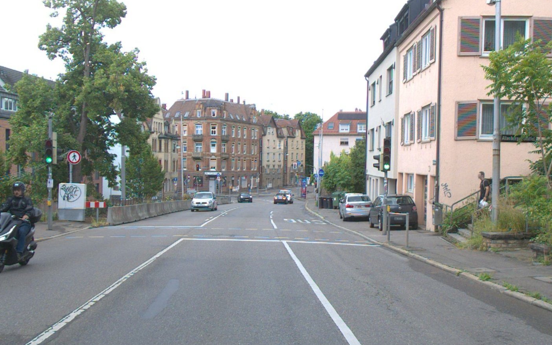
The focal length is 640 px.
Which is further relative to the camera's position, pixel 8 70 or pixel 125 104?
pixel 8 70

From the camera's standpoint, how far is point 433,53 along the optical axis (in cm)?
2552

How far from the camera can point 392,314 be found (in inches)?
331

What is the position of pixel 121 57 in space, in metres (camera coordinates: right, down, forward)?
(-8.65, -6.14, 35.79)

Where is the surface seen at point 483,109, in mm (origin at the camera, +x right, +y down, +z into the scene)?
(7708, -2233, 23786)

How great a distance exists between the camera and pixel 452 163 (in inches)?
937

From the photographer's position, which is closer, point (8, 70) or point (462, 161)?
point (462, 161)

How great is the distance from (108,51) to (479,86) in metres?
22.4

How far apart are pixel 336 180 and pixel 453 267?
34680 mm

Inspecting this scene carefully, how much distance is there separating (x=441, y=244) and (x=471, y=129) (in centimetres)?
503

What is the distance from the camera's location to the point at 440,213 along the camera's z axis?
22919 millimetres

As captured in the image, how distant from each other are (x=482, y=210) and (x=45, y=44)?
27.0 meters

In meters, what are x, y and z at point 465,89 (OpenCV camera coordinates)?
(7.02, -2.92, 23.75)

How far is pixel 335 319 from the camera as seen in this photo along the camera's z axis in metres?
7.85

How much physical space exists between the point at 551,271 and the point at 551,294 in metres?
3.00

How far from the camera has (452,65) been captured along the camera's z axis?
77.9 feet

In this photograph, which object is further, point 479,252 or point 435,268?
point 479,252

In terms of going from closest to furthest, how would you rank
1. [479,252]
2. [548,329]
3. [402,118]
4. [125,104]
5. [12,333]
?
[12,333] → [548,329] → [479,252] → [402,118] → [125,104]

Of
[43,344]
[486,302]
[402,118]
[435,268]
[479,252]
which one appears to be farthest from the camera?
[402,118]

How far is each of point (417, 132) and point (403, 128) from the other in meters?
2.89

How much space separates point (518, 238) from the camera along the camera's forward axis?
56.2 ft

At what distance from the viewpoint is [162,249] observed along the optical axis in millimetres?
17065

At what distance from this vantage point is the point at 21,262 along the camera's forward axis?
13071 millimetres
